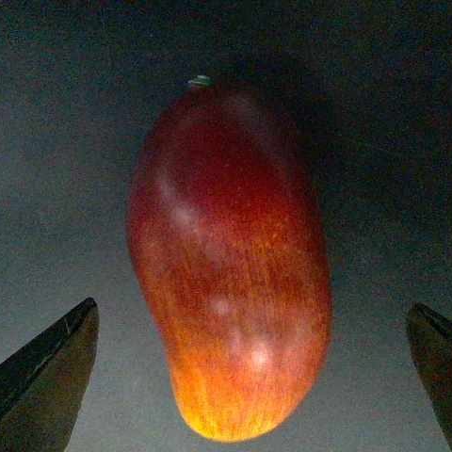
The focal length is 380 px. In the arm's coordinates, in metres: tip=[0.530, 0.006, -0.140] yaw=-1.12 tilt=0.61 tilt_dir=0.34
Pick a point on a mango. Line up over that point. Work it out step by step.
Mango: at (226, 265)
Going straight down, the gripper lands at: (250, 314)
Error right in the picture ~ -0.007 m
Error up in the picture ~ 0.013 m
Picture right, in the arm's axes = (cos(yaw), sin(yaw)) = (cos(-1.12), sin(-1.12)) = (0.436, -0.900)
Picture up, in the arm's axes = (-sin(yaw), cos(yaw)) = (0.900, 0.436)
Move = error right * picture right + error up * picture up = -0.007 * (0.436, -0.900) + 0.013 * (0.900, 0.436) = (0.009, 0.012) m
Target = tip + move = (0.530, 0.006) + (0.009, 0.012) = (0.539, 0.018) m
Distance to move = sqrt(0.009**2 + 0.012**2) = 0.015 m
Already lined up (within 0.02 m)? 0.015 < 0.02, so yes
